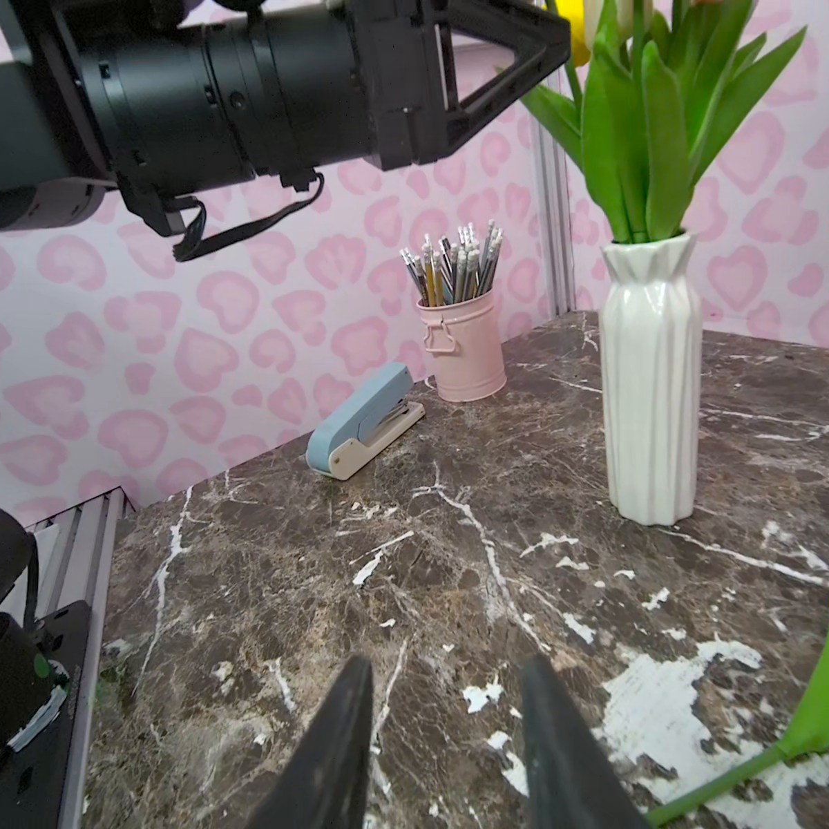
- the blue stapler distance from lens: 48.6 cm.
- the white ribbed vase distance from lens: 28.8 cm.
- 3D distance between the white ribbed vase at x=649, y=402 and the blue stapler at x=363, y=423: 29.1 cm.
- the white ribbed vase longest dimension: 17.8 cm.
